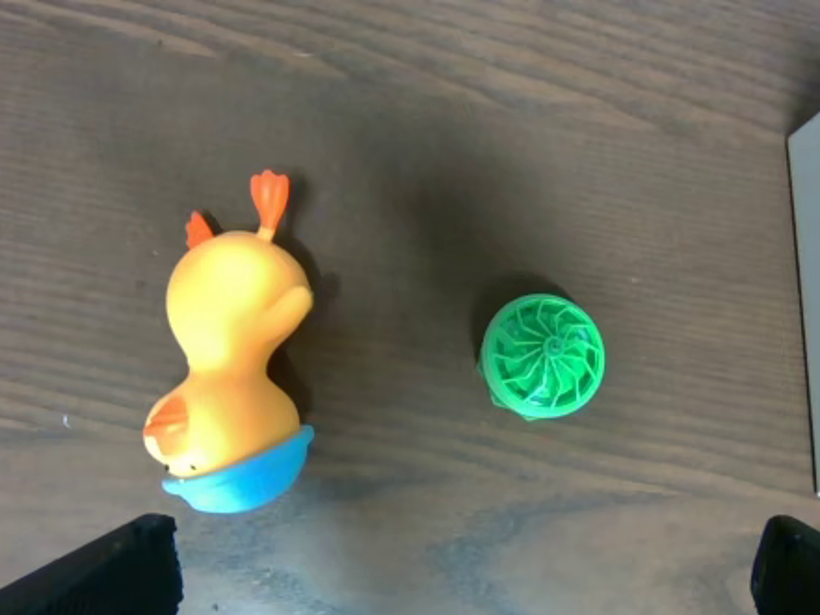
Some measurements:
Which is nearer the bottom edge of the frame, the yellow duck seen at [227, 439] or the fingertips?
the fingertips
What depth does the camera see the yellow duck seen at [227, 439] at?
20.2 centimetres
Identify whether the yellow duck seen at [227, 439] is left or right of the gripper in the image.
left
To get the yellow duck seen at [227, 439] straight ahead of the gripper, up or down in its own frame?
down
